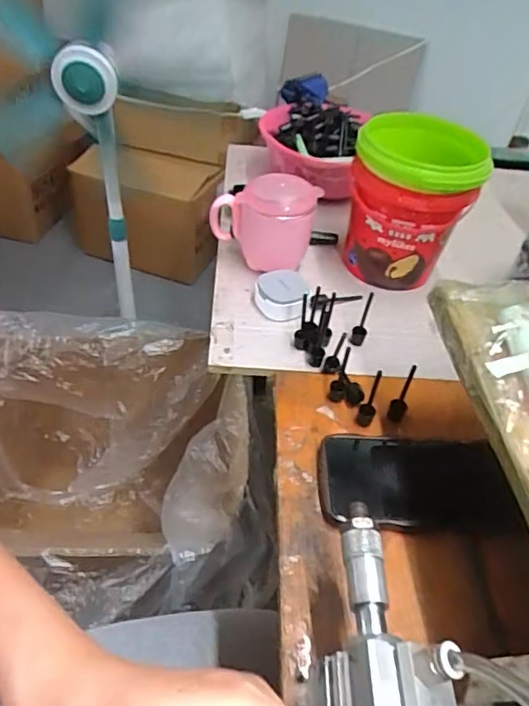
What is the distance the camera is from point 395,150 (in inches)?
20.58

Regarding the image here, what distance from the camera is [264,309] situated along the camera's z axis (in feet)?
1.777

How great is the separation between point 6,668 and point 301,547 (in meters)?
0.217

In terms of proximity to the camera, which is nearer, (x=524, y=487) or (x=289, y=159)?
(x=524, y=487)

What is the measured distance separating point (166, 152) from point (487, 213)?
112.1cm

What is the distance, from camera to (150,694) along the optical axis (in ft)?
0.585

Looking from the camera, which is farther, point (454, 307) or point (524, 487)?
point (454, 307)

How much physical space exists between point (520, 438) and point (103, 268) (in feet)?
5.554

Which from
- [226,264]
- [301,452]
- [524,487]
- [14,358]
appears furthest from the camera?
[14,358]

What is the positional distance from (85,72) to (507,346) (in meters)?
0.830

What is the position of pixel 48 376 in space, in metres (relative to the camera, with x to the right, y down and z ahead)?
(-0.348, 0.038, 0.843)

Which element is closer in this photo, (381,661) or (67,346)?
(381,661)

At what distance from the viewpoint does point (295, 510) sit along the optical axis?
39.5 cm

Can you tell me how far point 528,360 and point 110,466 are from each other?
892 millimetres

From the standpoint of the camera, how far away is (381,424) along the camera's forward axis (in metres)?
0.468

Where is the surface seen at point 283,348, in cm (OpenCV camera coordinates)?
(1.9, -0.4, 52.6)

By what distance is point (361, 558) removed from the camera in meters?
0.297

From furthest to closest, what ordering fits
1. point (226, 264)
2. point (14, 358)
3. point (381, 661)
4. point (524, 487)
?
point (14, 358) > point (226, 264) > point (524, 487) > point (381, 661)

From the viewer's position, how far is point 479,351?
0.339 m

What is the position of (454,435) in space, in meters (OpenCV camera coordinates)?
(0.162, 0.070, 0.447)

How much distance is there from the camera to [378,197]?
52.9cm

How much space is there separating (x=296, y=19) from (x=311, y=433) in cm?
139.8

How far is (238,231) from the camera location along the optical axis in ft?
1.923
